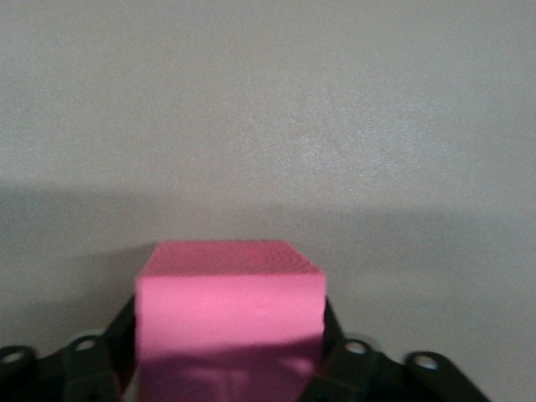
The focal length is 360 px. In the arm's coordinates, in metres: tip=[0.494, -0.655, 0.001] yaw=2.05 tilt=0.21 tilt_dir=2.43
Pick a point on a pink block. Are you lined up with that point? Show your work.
Pink block: pixel (230, 291)
Where the gripper would land: (231, 319)
Error right in the picture ≈ -0.005 m
Error up in the picture ≈ 0.029 m
Picture right, in the arm's axes = (cos(yaw), sin(yaw)) = (cos(2.05), sin(2.05)) = (-0.461, 0.887)
Picture up, in the arm's axes = (-sin(yaw), cos(yaw)) = (-0.887, -0.461)
Move = error right × picture right + error up × picture up = -0.005 × (-0.461, 0.887) + 0.029 × (-0.887, -0.461) = (-0.023, -0.018) m
Target = tip + move = (0.494, -0.655) + (-0.023, -0.018) = (0.471, -0.673) m
Length of the move = √((-0.023)² + (-0.018)²) = 0.029 m
Lined up (within 0.02 m)? 0.029 ≥ 0.02, so no
